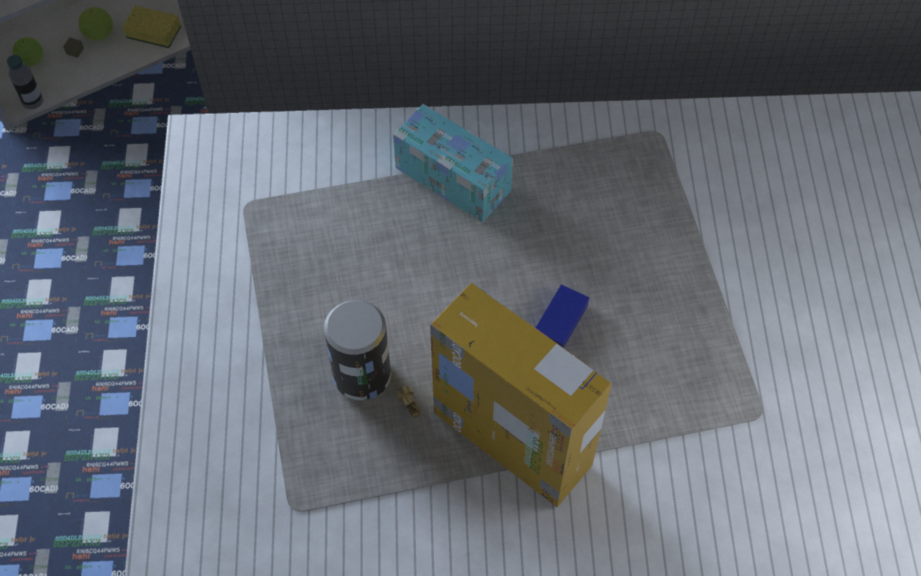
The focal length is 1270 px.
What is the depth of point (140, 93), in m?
2.820
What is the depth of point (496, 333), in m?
1.250
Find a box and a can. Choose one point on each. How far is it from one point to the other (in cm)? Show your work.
Box: pixel (516, 393), depth ~ 122.8 cm
Can: pixel (358, 349), depth ~ 133.9 cm
Difference across the image ~ 16.5 cm
Depth difference = 133.9 - 122.8 = 11.1 cm
Straight-line distance = sqrt(difference across the image**2 + depth difference**2) = sqrt(16.5**2 + 11.1**2) = 19.9 cm
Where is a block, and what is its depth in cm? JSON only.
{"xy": [563, 315], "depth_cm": 147.6}
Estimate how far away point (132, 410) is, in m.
2.432
